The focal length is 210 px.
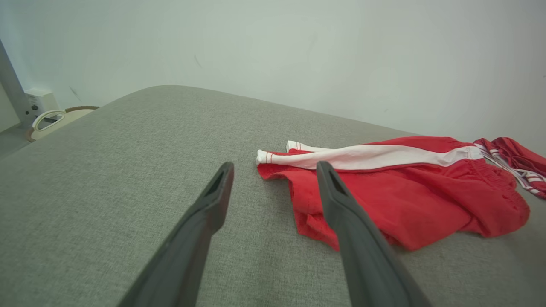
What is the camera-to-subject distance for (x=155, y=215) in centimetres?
17.4

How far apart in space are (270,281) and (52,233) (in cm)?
17.1

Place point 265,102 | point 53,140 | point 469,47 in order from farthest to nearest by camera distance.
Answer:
point 469,47 → point 265,102 → point 53,140

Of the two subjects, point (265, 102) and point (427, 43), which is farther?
point (427, 43)

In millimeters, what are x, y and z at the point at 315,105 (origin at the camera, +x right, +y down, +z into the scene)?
(121, -118, 575)

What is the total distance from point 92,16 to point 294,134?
2.062ft

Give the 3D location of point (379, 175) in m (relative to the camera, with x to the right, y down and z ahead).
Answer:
(0.120, 0.030, 0.230)

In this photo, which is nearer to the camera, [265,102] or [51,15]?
[265,102]

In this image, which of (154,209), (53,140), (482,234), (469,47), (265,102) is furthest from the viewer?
(469,47)

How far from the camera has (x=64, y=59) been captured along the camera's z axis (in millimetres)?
571

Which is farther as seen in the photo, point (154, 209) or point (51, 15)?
point (51, 15)

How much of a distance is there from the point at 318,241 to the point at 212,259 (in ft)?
0.283

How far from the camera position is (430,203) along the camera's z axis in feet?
0.655

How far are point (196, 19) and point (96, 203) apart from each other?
486 millimetres

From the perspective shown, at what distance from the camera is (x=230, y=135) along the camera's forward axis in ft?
0.912

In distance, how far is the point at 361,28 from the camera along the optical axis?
1.560 feet

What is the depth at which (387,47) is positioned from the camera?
19.28 inches

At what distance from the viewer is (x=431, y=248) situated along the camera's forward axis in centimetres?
18.7

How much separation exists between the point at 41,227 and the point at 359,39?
0.605m

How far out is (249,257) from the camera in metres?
0.159

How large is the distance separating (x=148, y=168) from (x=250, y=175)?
10.5 centimetres

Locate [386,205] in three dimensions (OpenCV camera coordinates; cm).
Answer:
(10.3, 5.2, 18.6)

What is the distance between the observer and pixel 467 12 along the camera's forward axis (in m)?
0.437
